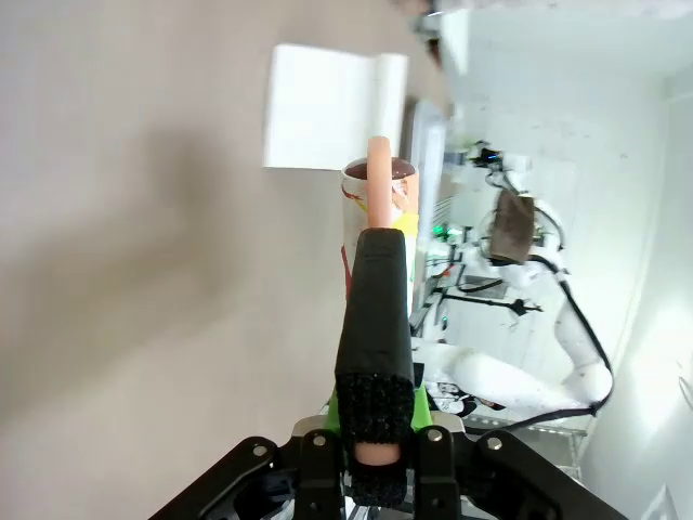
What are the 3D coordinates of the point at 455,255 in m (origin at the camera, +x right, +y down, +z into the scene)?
(0.609, -0.060, 2.155)

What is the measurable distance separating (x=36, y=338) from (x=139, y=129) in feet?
0.409

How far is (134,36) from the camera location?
0.164m

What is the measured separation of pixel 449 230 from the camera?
2702 mm

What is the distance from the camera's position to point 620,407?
2832 millimetres

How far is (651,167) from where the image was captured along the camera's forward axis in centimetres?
281.5

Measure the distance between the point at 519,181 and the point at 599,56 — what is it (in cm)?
225.2

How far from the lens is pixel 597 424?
3.310 meters

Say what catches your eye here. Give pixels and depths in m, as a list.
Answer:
- roller [378,200]: 0.171 m
- white stand [325,107]: 0.311 m

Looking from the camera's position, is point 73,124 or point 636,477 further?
point 636,477

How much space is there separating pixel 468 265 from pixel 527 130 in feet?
6.213

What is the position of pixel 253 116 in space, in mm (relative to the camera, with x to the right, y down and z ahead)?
(-72, -116, 284)

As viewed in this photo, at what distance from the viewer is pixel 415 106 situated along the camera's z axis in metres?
0.664

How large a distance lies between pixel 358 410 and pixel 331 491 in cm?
2.3

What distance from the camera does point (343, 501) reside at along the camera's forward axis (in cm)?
8.0

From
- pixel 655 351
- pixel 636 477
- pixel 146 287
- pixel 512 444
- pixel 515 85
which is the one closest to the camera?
pixel 512 444

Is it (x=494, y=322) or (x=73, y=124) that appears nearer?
(x=73, y=124)

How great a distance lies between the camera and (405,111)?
0.682m
